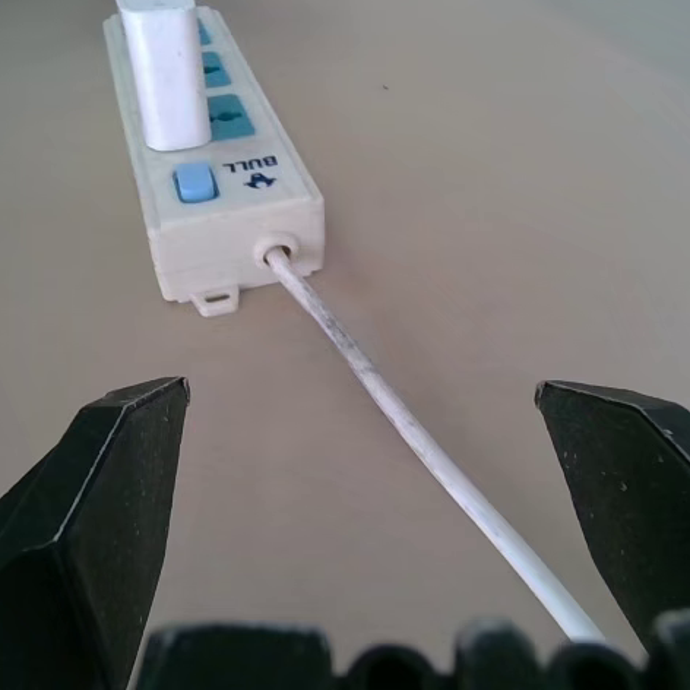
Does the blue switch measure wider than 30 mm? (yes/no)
No.

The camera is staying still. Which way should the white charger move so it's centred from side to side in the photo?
Right.

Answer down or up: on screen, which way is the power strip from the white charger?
Down.

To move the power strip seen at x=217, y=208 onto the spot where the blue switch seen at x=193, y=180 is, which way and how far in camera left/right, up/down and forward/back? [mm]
Left 8 mm / up 10 mm / forward 2 mm.

